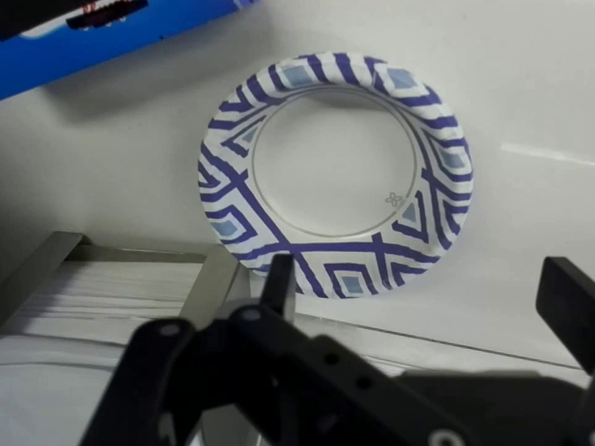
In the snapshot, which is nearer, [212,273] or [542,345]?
[212,273]

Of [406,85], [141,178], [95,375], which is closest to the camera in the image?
[406,85]

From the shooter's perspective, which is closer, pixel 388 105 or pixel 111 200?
pixel 388 105

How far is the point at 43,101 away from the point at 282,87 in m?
0.157

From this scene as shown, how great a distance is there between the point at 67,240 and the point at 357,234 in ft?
0.670

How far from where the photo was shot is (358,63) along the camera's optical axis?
20.9 cm

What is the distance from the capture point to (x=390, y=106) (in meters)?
0.247

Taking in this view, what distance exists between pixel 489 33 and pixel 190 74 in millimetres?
162

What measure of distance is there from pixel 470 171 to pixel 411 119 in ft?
0.136

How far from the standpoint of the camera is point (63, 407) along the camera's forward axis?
0.834 feet

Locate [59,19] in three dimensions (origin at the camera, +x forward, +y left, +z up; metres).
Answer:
(0.212, 0.106, 0.091)

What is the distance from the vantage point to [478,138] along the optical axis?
26.1cm

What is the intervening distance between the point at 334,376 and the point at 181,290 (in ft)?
0.750

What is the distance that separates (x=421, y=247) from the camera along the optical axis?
0.267 metres

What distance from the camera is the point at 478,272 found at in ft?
1.036

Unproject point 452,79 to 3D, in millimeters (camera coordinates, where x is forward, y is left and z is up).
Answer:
(244, -85, 79)

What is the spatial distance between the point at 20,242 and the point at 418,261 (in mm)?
288

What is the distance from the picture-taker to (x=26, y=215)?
335mm

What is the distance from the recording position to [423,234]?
26.8cm

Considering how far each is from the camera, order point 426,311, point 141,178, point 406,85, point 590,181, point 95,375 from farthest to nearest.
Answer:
1. point 426,311
2. point 141,178
3. point 590,181
4. point 95,375
5. point 406,85

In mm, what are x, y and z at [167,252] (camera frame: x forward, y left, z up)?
(337, 94, -21)

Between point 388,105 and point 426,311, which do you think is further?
point 426,311

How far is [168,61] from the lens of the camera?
0.259 metres
